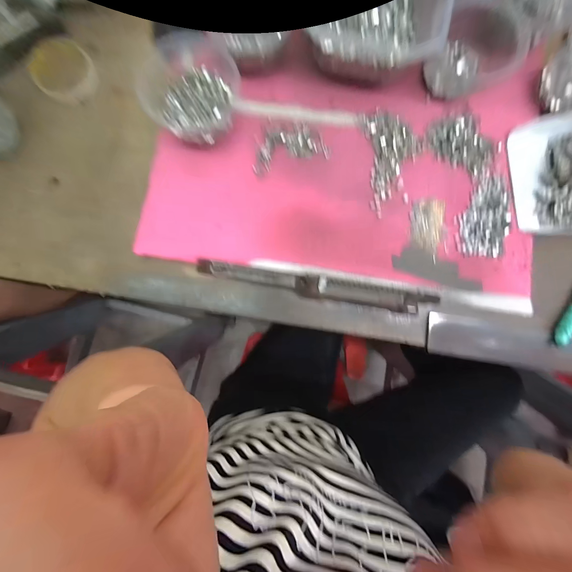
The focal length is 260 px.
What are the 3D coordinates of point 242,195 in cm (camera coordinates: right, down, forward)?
(-5.9, -12.2, 35.0)

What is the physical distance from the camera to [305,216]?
1.167ft

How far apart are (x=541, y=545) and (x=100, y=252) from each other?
0.427 metres

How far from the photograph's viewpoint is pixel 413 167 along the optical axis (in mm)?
358

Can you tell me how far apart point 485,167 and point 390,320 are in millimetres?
247

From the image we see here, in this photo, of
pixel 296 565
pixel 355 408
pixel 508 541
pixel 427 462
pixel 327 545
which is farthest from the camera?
pixel 355 408

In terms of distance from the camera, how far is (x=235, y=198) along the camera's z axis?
0.348 metres

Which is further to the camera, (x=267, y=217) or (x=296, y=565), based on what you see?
(x=267, y=217)

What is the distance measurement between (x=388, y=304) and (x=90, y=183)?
16.94 inches

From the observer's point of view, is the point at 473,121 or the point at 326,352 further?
the point at 326,352

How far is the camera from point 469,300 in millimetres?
343

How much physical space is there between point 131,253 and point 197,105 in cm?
20.5

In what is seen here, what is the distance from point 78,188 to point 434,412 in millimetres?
709

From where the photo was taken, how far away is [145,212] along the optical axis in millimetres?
333

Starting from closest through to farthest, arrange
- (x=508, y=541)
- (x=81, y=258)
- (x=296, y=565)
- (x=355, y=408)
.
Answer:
(x=508, y=541), (x=296, y=565), (x=81, y=258), (x=355, y=408)

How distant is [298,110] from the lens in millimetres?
362

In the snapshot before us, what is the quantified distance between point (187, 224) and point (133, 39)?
11.84 inches

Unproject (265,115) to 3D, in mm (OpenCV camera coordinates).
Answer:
(-28, -233, 355)

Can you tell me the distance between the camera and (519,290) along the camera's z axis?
34.3 cm

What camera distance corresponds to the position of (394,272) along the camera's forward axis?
34.4 centimetres

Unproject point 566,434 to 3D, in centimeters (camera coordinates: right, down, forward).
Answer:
(67.7, 35.9, 62.6)

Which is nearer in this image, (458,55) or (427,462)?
(458,55)

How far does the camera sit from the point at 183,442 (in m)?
0.075
